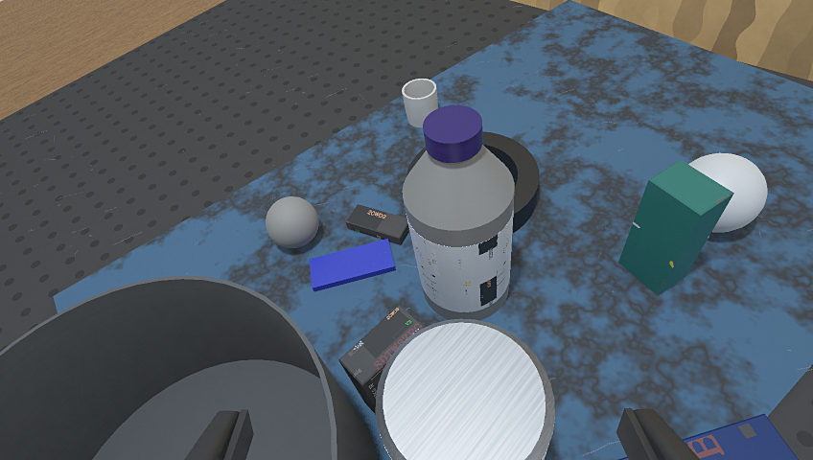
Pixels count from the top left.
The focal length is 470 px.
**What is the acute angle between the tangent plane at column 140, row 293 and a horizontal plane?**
90°

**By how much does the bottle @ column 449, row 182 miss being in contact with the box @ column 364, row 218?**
31 millimetres

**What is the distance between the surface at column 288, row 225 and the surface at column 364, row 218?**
64 millimetres

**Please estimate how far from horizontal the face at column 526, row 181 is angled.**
0°

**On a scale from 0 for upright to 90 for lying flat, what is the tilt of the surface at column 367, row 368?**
90°

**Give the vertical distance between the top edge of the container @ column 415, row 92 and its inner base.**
30 millimetres

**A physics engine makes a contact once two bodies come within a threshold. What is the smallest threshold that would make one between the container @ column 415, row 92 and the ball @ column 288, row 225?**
144 millimetres

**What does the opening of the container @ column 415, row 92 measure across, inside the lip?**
30 millimetres

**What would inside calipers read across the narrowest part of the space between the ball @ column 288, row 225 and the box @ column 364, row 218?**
22 millimetres

